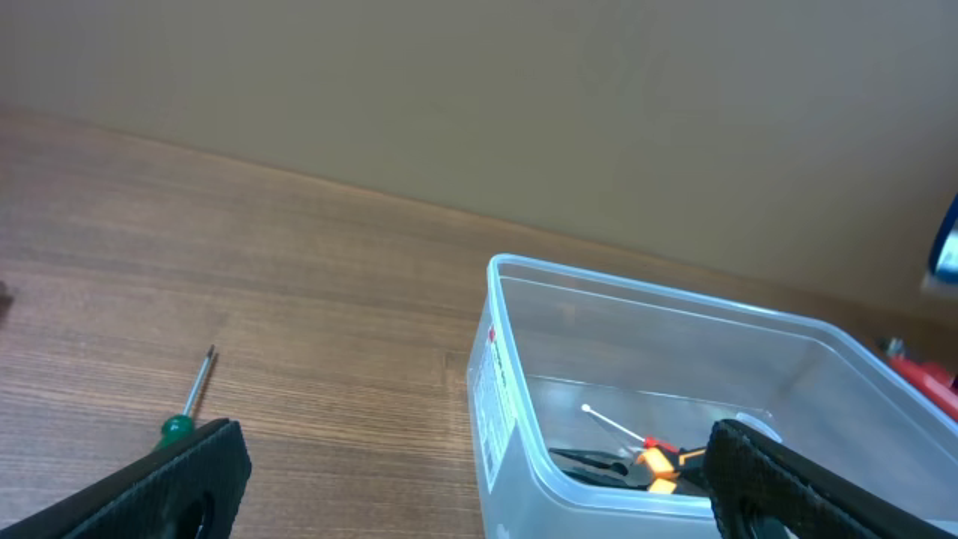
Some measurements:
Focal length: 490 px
Suppose someone nudged the green screwdriver at column 174, row 427 closer to the gripper. In the camera's view, would it shift right or left? Answer: right
Which side of the photo is the container at column 680, row 360 on, right or left? Answer: right
Which way must the camera pan, left or right, for the container at column 680, row 360 to arrive at the middle of the frame? Answer: right
